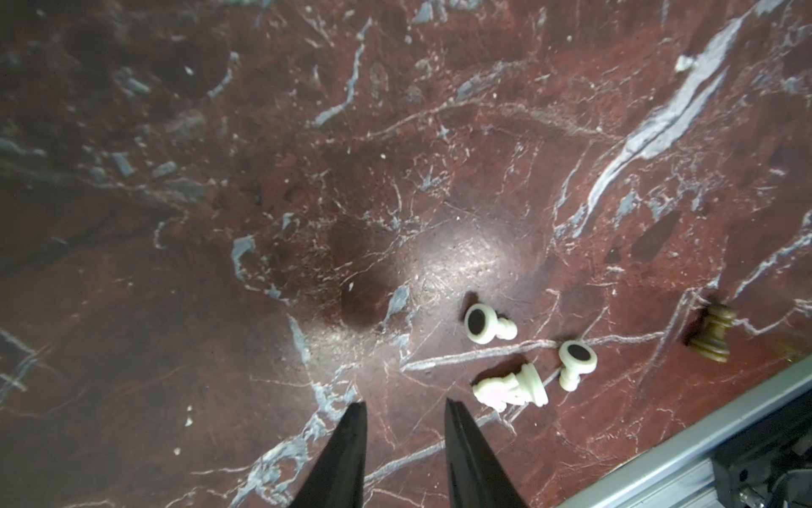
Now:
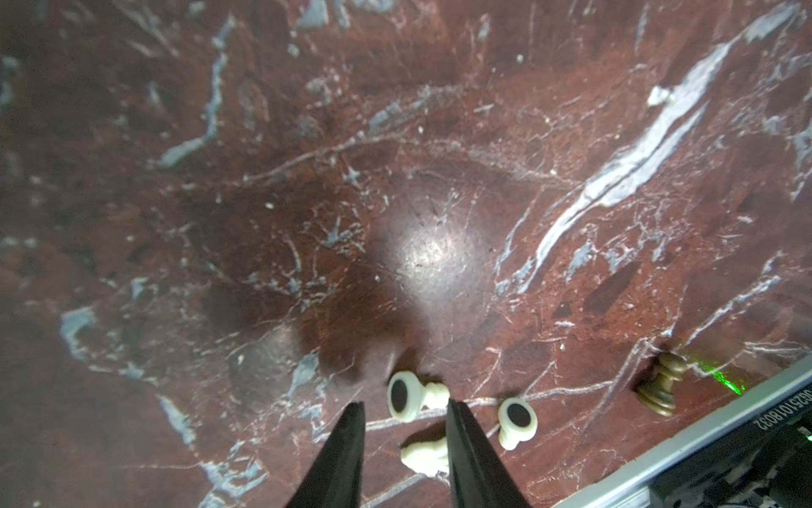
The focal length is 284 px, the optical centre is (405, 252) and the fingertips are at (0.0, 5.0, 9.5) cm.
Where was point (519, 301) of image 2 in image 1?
[574, 245]
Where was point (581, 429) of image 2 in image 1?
[636, 382]
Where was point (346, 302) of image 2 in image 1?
[433, 239]
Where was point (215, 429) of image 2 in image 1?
[326, 350]
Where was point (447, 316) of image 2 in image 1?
[513, 256]
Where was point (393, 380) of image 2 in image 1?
[468, 313]
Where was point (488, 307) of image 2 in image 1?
[547, 249]
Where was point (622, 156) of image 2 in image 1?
[657, 114]
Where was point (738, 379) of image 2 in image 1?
[793, 341]
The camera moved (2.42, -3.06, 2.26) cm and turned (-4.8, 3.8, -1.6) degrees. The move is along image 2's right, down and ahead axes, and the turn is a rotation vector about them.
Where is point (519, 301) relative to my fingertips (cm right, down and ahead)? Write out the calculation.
Same point in image 1: (574, 245)
Lens distortion: small
With the camera's turn undone = (574, 245) rotated by (4.8, -3.8, 1.6) degrees = (551, 226)
Shift in y = 226 - 301 = -75 px
Pixels from centre = 226 - 252 = -26 px
Depth = (focal length * move down - pixels from centre * move ahead) / shift = (284 * (-3.06) - (-26) * 2.26) / (-75) = (-869.04 - (-58.76)) / (-75) = -810.28 / (-75) = 10.8 cm
Right of the camera ~ 4.4 cm
Down from the camera ~ 1.7 cm
Offset = (right, down, depth) - fingertips = (4.4, 1.7, 10.8) - (0.0, 5.0, 9.5) = (4.4, -3.3, 1.3) cm
Between the fingers? no
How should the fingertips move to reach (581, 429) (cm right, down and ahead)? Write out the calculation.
Same point in image 1: (636, 382)
Lens distortion: small
With the camera's turn undone = (636, 382) rotated by (4.8, -3.8, 1.6) degrees = (596, 354)
Shift in y = 354 - 429 = -75 px
Pixels from centre = 354 - 252 = 102 px
Depth = (focal length * move down - pixels from centre * move ahead) / shift = (284 * (-3.06) - 102 * 2.26) / (-75) = (-869.04 - 230.52) / (-75) = -1099.56 / (-75) = 14.7 cm
Right of the camera ~ 9.1 cm
Down from the camera ~ 8.6 cm
Offset = (right, down, depth) - fingertips = (9.1, 8.6, 14.7) - (0.0, 5.0, 9.5) = (9.1, 3.6, 5.2) cm
Between the fingers? no
